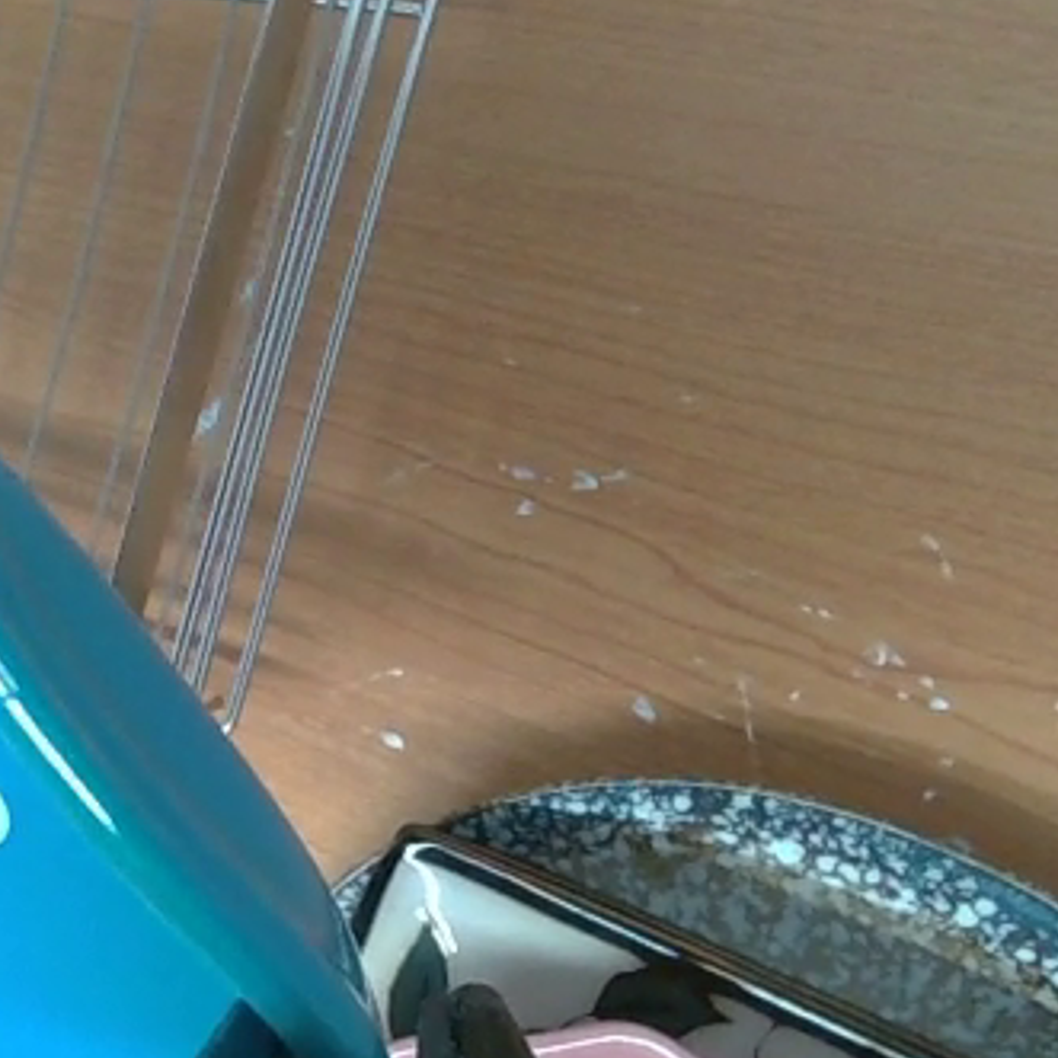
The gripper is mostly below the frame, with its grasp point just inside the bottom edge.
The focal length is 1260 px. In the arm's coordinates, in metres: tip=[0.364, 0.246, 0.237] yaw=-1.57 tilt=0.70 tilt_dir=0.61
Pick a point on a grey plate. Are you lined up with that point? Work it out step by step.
Grey plate: at (861, 909)
Where the gripper would land if lowered straight down: (775, 810)
Offset right in the picture ~ 0.016 m
Offset up in the picture ~ -0.022 m
Picture right, in the arm's axes = (cos(yaw), sin(yaw)) = (cos(-1.57), sin(-1.57)) = (0.001, -1.000)
Picture up, in the arm's axes = (-sin(yaw), cos(yaw)) = (1.000, 0.001)
Move = offset right * picture right + offset up * picture up = 0.016 * (0.001, -1.000) + (-0.022) * (1.000, 0.001) = (-0.022, -0.016) m
Target = tip + move = (0.364, 0.246) + (-0.022, -0.016) = (0.342, 0.230) m
Distance to move = sqrt((-0.022)**2 + (-0.016)**2) = 0.027 m
Lined up (within 0.02 m)? 0.027 >= 0.02, so no
